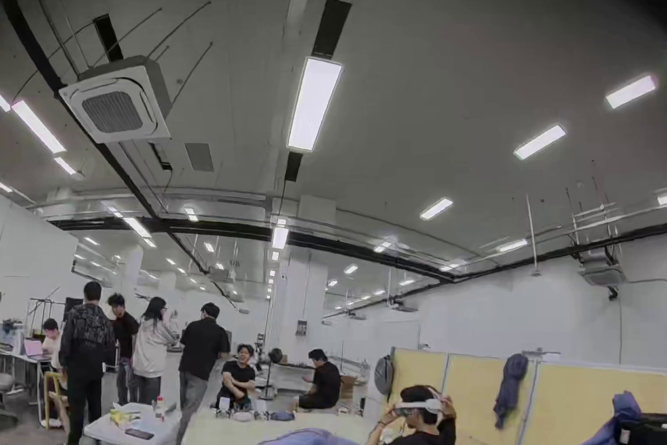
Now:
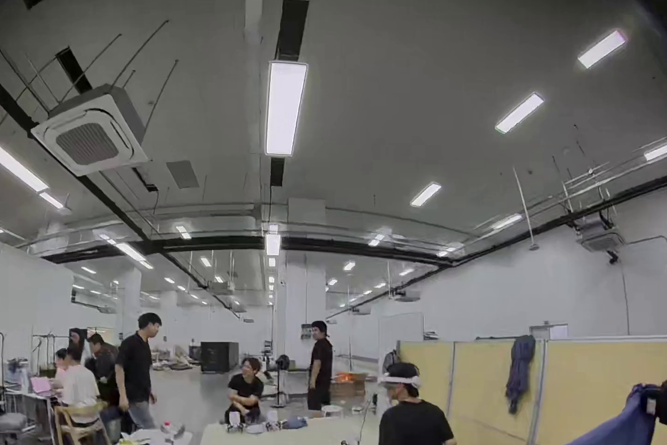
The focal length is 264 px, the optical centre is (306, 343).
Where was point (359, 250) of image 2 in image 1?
[364, 255]
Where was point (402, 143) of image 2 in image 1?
[420, 155]
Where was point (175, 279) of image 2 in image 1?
[176, 260]
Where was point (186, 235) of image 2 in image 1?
[194, 218]
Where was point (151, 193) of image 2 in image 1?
[165, 171]
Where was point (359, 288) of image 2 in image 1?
[358, 292]
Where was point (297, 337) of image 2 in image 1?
[291, 333]
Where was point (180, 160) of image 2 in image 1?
[199, 142]
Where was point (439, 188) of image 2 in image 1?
[449, 204]
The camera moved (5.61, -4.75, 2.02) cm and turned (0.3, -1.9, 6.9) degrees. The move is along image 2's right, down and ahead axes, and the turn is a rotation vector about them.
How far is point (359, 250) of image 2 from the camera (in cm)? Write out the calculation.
Same point in image 1: (364, 255)
Lens distortion: small
With the camera's turn undone = (364, 255) rotated by (-0.3, 1.9, -6.9) degrees = (362, 249)
Shift in x = 362 - 359 = 3 px, too small to triangulate
Depth ≈ 615.1 cm
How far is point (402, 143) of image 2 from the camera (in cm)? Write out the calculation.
Same point in image 1: (420, 155)
Lens distortion: too large to triangulate
Depth ≈ 389.0 cm
